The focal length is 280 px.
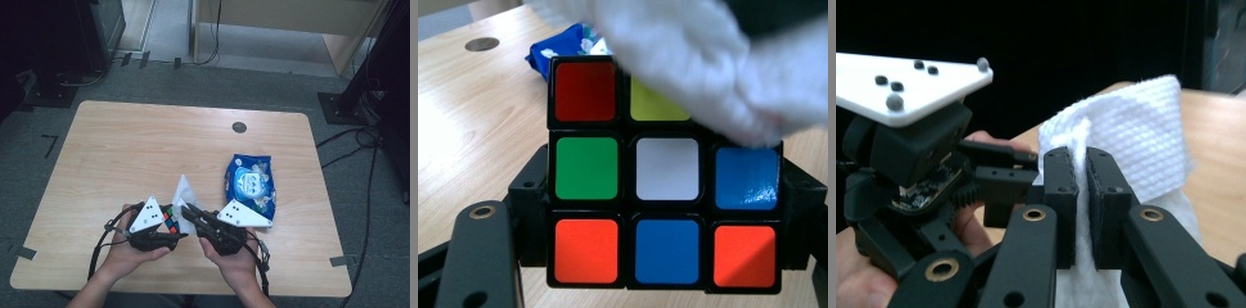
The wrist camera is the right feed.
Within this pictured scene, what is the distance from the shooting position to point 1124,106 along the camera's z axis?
104mm

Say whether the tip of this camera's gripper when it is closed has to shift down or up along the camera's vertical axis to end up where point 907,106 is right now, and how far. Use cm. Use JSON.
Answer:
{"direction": "up", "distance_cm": 2.3}

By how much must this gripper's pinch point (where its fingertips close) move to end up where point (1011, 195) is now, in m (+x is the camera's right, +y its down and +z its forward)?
(-0.031, 0.018, 0.052)

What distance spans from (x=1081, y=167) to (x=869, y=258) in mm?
110

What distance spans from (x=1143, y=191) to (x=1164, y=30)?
140.6 centimetres

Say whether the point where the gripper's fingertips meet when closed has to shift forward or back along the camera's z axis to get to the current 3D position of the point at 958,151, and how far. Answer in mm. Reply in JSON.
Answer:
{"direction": "forward", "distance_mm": 45}

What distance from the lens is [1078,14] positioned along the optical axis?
51.78 inches

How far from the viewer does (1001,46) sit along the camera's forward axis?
1.112 m

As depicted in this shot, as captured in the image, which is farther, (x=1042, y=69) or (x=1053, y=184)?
(x=1042, y=69)

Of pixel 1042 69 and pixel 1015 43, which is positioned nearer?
pixel 1015 43

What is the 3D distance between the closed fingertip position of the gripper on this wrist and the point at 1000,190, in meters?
0.063

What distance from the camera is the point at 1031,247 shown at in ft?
0.186

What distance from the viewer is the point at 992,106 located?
114.6 centimetres

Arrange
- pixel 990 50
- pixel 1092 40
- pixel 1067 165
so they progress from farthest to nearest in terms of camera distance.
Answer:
pixel 1092 40, pixel 990 50, pixel 1067 165

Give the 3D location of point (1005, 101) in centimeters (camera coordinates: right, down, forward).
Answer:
(-14.7, -21.8, 117.9)

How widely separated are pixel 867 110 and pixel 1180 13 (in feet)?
4.654

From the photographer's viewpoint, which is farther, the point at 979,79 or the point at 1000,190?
the point at 1000,190

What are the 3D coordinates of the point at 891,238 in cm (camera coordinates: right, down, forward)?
(-6.1, 3.4, 11.6)

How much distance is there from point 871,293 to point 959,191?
56 mm

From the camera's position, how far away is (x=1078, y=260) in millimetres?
80

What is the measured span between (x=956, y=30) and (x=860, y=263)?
100.8 cm

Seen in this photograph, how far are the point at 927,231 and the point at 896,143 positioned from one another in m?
0.042

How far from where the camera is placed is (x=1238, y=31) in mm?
1506

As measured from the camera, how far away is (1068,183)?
0.258 feet

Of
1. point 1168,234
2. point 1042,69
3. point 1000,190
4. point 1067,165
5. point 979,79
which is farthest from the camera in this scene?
point 1042,69

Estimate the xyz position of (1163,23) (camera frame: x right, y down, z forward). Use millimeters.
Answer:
(567, -603, 1259)

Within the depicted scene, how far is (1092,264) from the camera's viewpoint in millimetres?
80
